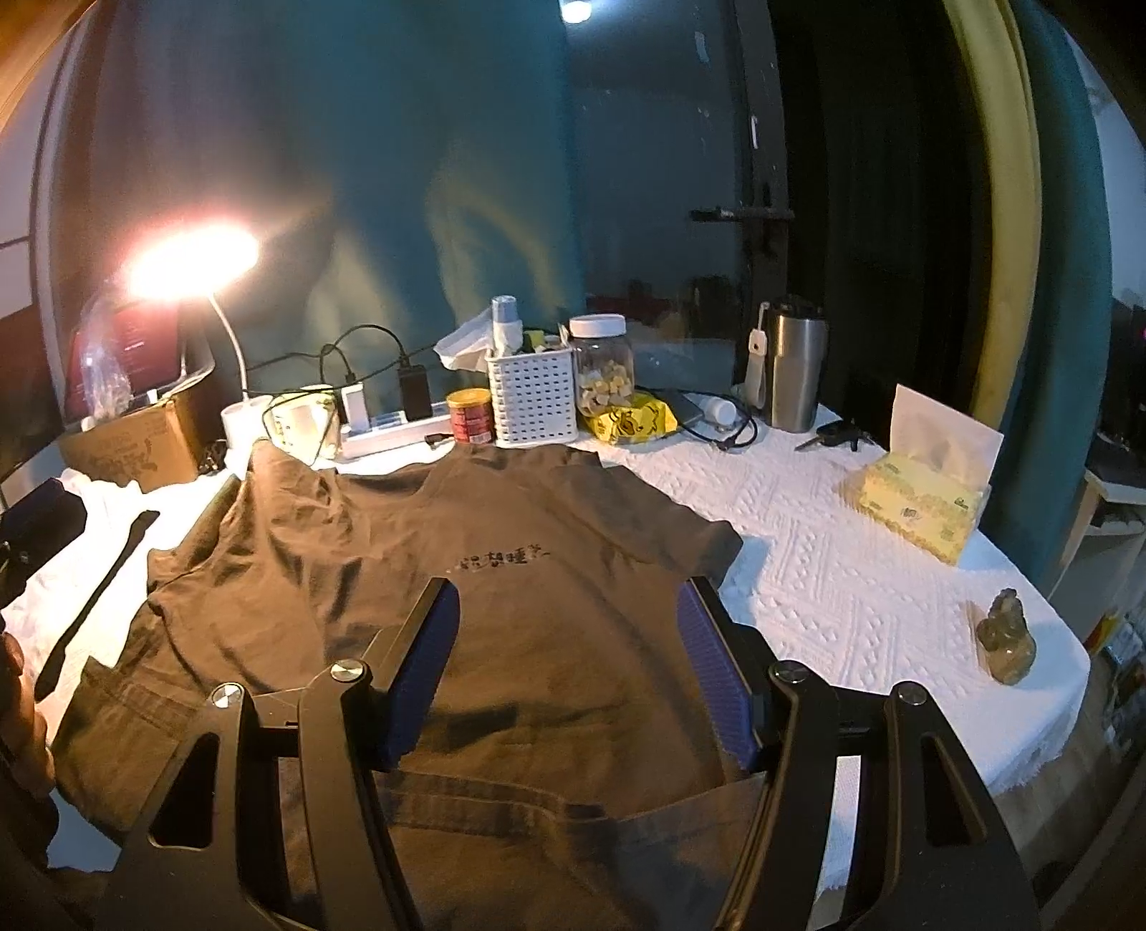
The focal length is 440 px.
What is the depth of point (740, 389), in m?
0.601
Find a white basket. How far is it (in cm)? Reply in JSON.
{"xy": [531, 386], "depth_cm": 50.0}
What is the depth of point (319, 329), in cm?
53.3
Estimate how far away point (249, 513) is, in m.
0.367
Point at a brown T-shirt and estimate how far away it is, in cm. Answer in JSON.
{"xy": [566, 787], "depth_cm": 17.9}
